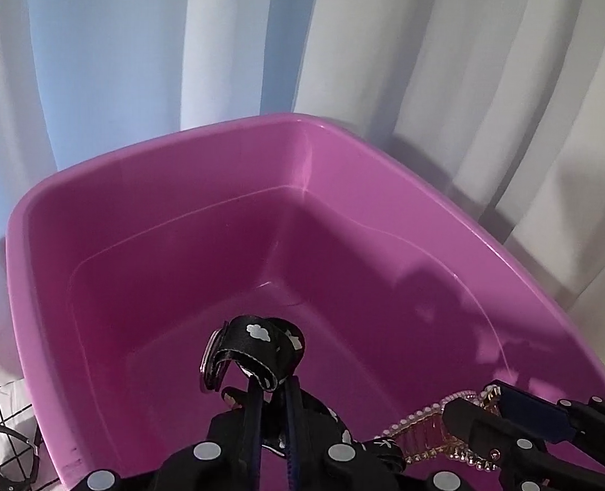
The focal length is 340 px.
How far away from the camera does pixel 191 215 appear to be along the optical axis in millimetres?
258

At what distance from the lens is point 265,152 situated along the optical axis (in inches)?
10.71

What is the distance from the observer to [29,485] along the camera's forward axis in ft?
0.521

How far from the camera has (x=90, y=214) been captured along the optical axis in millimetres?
194

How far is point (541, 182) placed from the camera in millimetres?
218

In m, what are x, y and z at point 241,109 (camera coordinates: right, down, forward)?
(-0.050, -0.122, 0.281)

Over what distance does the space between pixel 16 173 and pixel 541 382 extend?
38.7cm

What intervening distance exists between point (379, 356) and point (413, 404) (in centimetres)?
5.7

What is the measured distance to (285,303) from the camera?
360mm

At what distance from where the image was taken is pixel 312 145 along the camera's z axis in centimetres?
28.1

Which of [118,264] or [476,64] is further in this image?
[476,64]

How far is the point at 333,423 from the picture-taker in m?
0.087

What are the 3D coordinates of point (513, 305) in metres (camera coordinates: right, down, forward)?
(0.140, 0.034, 0.192)

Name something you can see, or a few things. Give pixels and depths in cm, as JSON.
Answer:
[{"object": "large pink plastic tub", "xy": [174, 239], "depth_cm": 25.7}, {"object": "black watch", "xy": [4, 459], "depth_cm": 17.1}]

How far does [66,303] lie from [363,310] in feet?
0.794

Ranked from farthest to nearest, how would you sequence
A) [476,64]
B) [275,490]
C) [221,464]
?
[476,64] → [275,490] → [221,464]

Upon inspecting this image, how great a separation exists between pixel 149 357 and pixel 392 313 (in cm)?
22.5

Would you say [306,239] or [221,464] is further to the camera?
[306,239]
